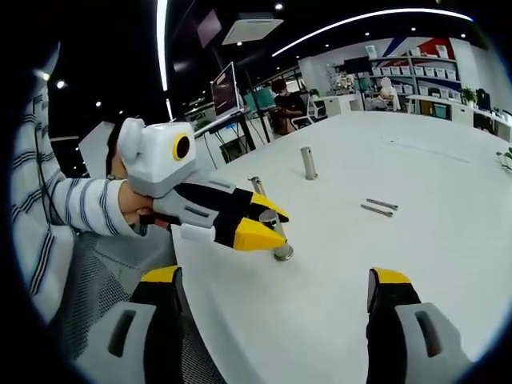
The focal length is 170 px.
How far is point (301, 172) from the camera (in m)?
0.381
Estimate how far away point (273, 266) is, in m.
0.191
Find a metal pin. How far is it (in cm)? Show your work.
Pixel: (312, 175)
Endpoints: (305, 147), (312, 179)
Span in the image = sqrt((312 - 305)^2 + (179 - 147)^2) = 33 px
Physical span: about 6.5 cm
Distance = focal length * physical span / span in the image = 170 * 6.5 / 33 = 33.5 cm
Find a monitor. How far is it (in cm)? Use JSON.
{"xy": [225, 92], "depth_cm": 71.6}
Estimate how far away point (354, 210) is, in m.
0.223
